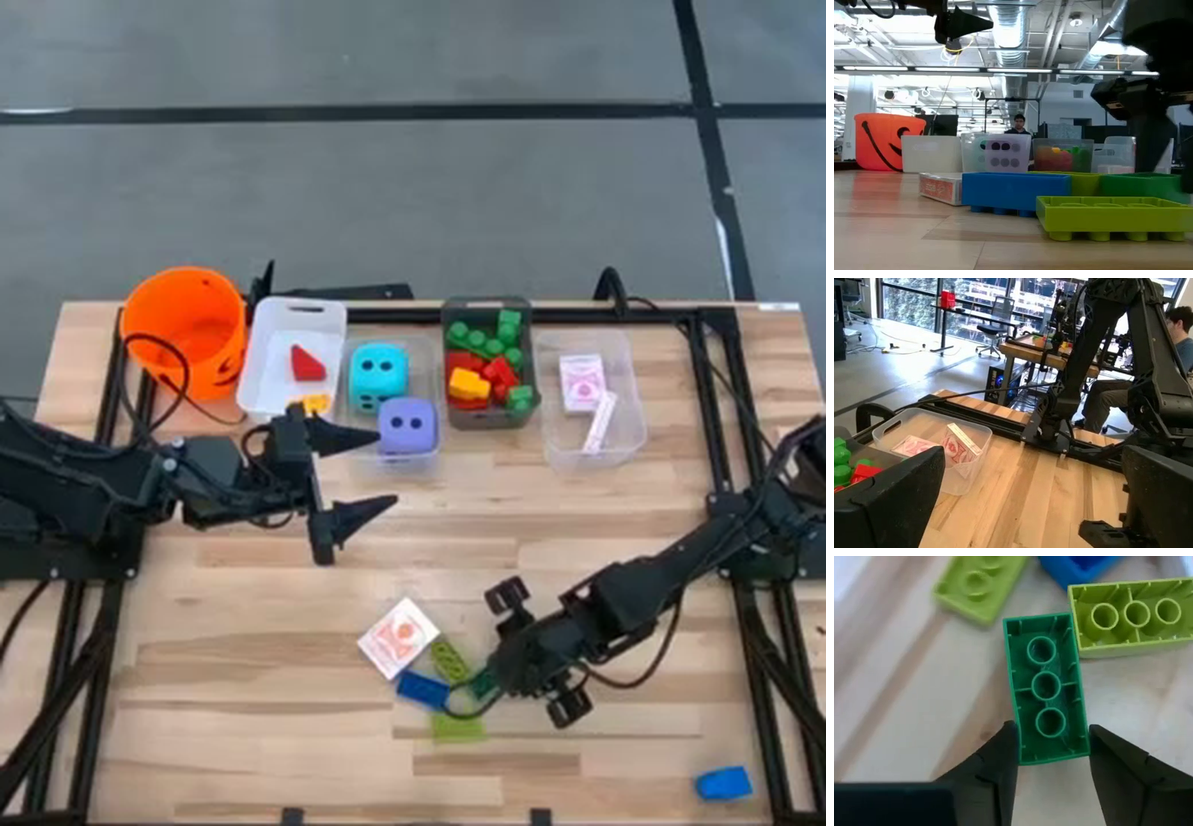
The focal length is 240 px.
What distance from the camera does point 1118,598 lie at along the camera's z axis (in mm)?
112

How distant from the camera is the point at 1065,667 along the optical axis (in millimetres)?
108

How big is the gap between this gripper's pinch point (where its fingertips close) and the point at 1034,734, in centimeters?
1.0

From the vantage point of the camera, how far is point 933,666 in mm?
129

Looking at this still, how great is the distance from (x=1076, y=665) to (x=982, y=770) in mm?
59

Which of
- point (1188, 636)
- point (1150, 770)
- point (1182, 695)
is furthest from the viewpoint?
point (1182, 695)

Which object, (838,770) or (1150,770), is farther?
(838,770)

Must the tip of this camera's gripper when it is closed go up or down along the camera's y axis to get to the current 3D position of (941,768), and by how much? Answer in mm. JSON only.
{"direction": "down", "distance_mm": 19}

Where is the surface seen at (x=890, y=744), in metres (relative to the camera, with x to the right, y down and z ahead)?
(-0.060, 0.026, 0.124)

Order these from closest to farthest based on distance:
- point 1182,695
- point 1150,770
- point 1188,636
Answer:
1. point 1150,770
2. point 1188,636
3. point 1182,695

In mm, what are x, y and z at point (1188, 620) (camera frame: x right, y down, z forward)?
(82, -33, 108)

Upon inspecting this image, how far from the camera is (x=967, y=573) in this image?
122 mm

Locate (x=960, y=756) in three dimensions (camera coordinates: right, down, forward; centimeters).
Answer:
(-2.6, 3.3, 12.3)

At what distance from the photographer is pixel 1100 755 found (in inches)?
3.34

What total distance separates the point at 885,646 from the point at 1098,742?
0.371 feet

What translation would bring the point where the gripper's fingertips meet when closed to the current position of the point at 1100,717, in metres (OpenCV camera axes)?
(0.027, -0.005, 0.019)

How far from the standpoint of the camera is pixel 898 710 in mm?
126

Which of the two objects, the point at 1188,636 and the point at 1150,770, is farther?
the point at 1188,636

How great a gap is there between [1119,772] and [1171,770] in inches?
0.57

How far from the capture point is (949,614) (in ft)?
0.435

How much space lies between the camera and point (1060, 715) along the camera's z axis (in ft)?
0.327

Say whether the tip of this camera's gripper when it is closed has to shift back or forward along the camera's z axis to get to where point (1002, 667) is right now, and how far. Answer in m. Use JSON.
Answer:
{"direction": "forward", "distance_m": 0.022}

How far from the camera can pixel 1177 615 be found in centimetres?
10.4

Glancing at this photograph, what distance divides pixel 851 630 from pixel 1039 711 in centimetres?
10.5

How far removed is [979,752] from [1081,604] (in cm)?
8.2

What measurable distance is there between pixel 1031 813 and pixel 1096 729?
57mm
